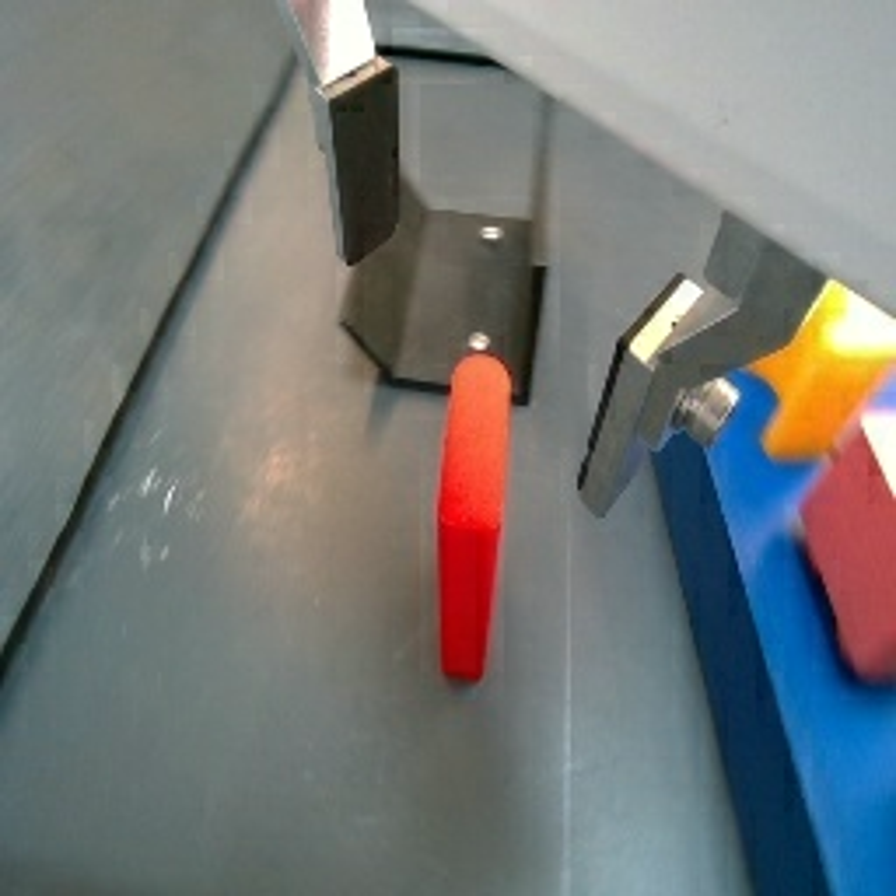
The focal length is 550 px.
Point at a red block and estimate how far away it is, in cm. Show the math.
Pixel: (477, 432)
Edges: (437, 515), (500, 519)
Size in pixels = sqrt((500 - 437)^2 + (519 - 515)^2) = 63 px
True size ≈ 1.9 cm
Distance = focal length * true size / size in pixels = 550 * 1.9 / 63 = 16.6 cm
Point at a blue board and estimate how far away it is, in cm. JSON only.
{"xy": [806, 747], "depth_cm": 18.0}
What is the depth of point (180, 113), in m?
0.380
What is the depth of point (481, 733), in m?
0.233
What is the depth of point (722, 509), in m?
0.222
